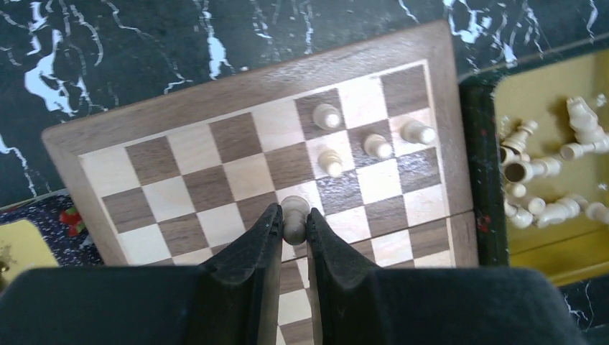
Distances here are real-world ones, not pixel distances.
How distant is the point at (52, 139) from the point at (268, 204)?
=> about 15.5 cm
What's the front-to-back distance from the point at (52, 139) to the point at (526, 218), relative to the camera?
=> about 4.3 cm
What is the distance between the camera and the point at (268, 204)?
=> about 23.2 cm
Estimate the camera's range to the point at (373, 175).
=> about 23.1 cm
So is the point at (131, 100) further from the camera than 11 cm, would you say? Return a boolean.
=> true
